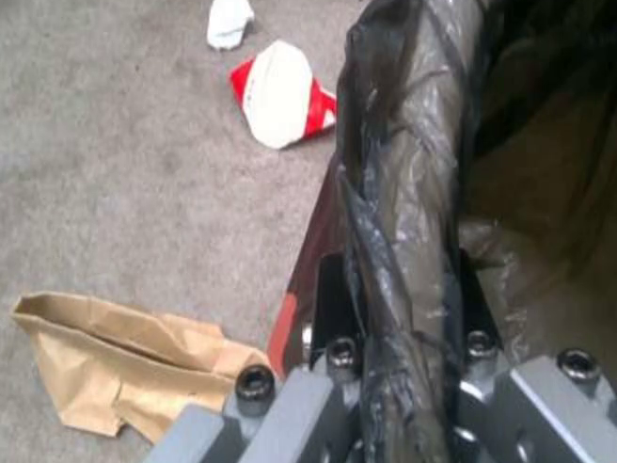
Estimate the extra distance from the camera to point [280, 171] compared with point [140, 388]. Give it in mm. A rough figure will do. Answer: about 151mm
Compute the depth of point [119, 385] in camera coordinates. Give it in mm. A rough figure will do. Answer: about 409mm
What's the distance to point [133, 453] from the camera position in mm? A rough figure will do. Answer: about 394mm
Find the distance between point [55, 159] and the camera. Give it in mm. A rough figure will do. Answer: about 518mm
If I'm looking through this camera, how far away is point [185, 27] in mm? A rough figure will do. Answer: about 682mm
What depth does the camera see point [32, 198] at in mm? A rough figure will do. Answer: about 491mm
